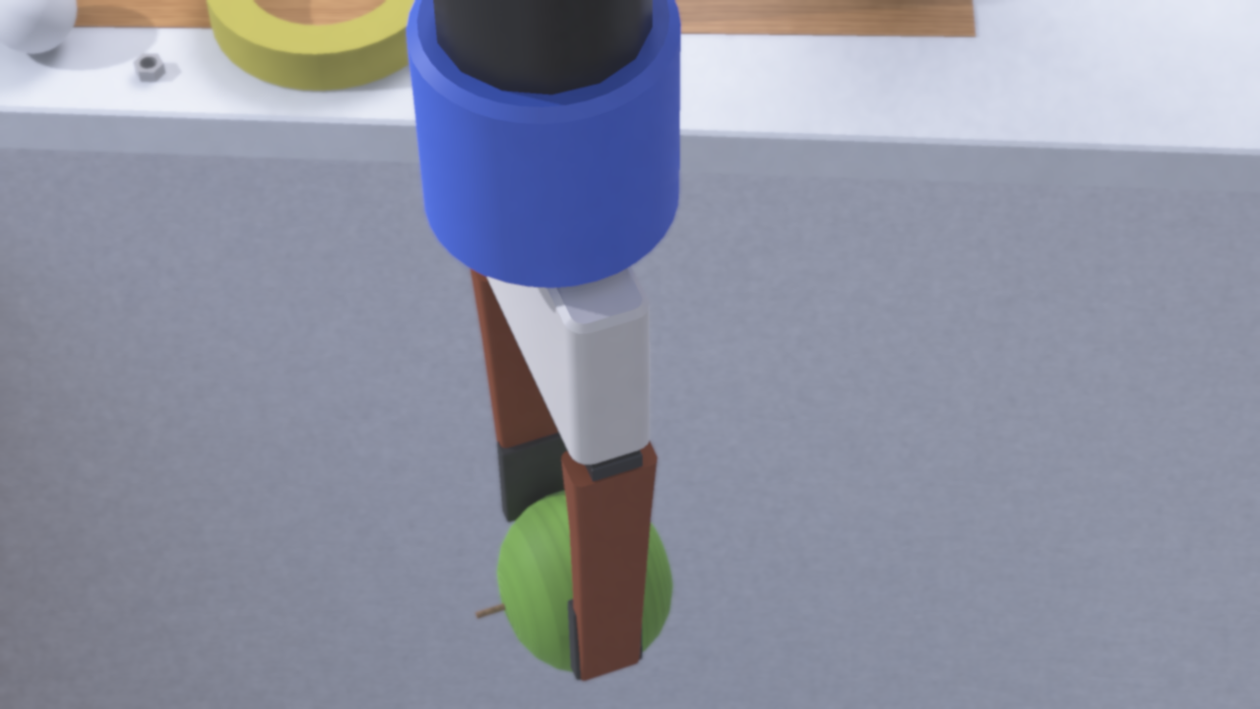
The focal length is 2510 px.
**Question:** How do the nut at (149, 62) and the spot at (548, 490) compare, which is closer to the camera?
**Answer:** the spot at (548, 490)

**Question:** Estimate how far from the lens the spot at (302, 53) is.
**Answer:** ~45.8 inches

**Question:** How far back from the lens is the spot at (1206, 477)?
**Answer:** ~86.6 inches

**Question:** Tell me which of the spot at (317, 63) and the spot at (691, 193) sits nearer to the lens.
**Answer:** the spot at (317, 63)

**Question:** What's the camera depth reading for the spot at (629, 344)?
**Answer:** ~27.1 inches

